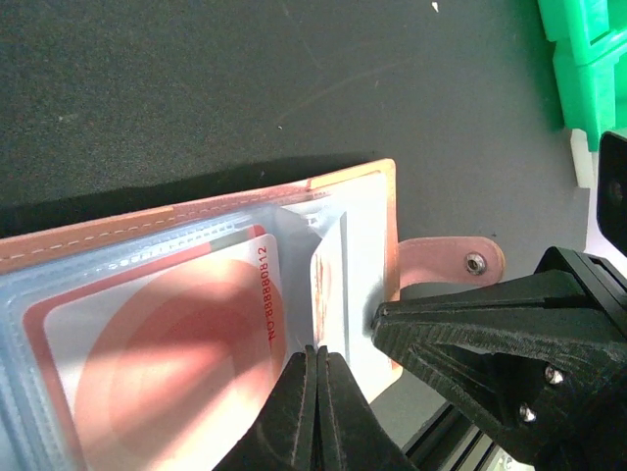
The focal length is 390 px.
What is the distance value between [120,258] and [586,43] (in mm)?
359

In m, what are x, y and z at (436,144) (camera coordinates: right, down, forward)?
(0.064, -0.049, 0.201)

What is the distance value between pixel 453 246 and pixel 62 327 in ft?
0.45

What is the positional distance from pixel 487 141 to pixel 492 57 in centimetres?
5.4

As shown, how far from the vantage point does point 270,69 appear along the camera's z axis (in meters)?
0.12

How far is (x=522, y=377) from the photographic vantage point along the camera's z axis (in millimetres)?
145

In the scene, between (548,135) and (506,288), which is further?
(548,135)

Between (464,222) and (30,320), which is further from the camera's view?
(464,222)

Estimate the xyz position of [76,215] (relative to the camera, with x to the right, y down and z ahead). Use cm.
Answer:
(-5.2, -0.5, 8.3)

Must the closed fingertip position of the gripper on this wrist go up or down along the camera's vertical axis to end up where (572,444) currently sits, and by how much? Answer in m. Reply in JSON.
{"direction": "down", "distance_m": 0.040}

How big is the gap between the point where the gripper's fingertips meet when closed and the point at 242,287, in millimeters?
31

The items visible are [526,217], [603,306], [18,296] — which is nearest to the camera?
[18,296]

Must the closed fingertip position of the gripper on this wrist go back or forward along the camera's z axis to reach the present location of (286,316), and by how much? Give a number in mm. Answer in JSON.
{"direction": "forward", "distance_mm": 24}

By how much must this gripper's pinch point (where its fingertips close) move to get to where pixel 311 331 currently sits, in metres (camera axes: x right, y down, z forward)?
(-0.002, -0.005, 0.022)

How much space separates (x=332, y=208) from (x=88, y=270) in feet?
0.24

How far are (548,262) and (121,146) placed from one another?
0.17 metres

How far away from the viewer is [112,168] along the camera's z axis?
0.288 ft

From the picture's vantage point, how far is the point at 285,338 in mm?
121

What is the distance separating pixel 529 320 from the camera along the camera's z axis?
12.9 centimetres

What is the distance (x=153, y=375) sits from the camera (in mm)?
91

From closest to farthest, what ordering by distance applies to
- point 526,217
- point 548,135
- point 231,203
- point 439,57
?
point 231,203
point 439,57
point 526,217
point 548,135

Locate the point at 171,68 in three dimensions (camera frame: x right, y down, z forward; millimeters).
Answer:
(-36, -43, 96)

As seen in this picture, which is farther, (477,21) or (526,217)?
(526,217)

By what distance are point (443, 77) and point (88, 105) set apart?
17.3cm

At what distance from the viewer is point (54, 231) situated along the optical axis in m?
0.08

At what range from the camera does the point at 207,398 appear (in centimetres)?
10.3

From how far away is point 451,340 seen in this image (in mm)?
138
